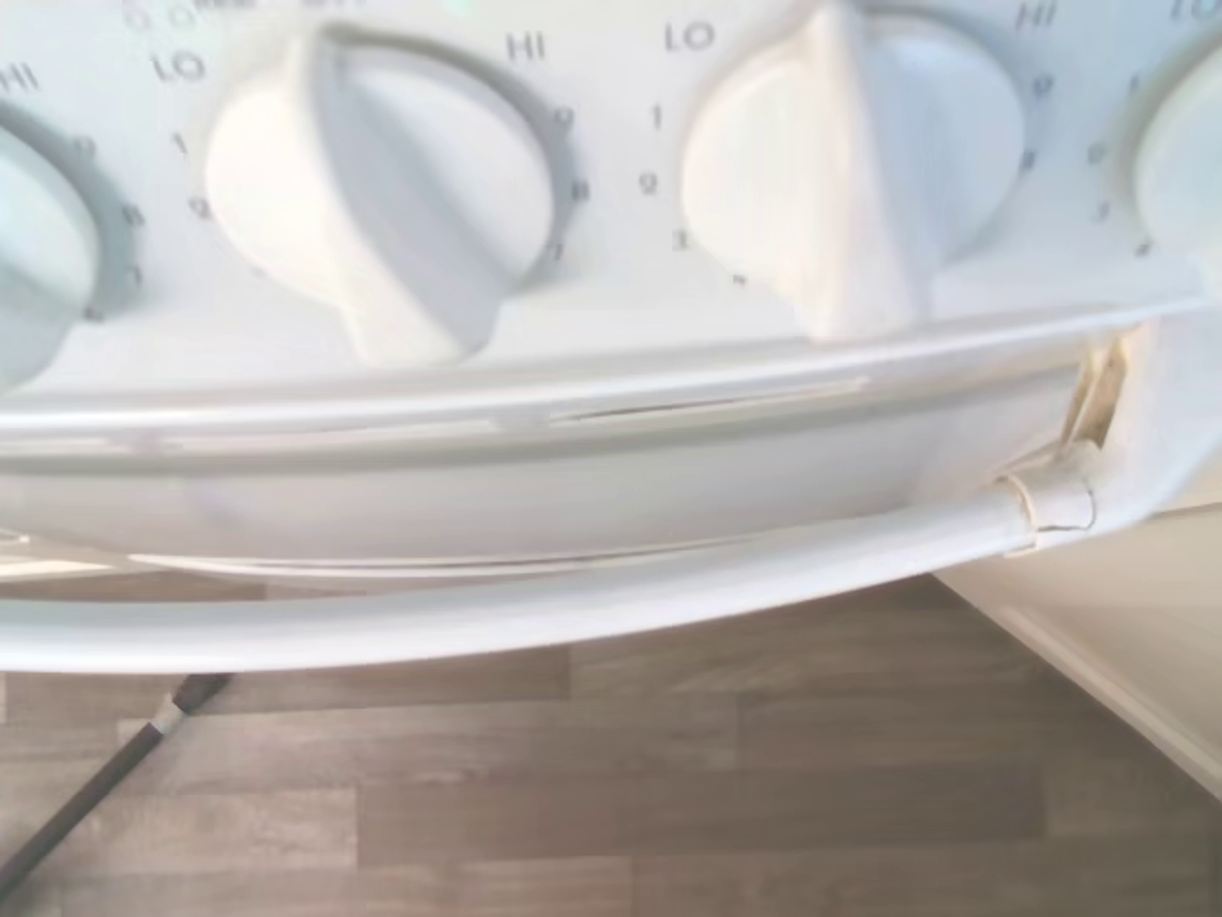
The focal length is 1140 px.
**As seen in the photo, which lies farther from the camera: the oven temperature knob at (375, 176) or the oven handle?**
The oven handle

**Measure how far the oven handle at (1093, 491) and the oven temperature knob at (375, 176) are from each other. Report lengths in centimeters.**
17.2 cm

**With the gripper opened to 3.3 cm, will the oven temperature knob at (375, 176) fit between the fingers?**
No

